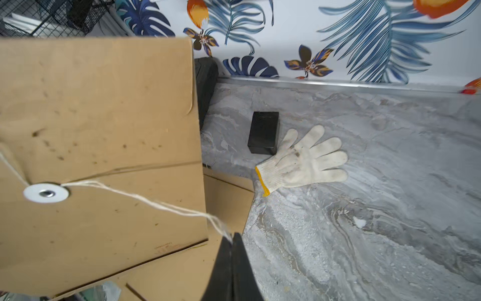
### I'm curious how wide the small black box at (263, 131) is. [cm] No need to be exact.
about 8 centimetres

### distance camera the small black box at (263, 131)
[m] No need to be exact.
about 0.44 metres

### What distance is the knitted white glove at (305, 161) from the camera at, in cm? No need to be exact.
about 41 centimetres

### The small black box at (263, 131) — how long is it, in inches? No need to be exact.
about 4 inches

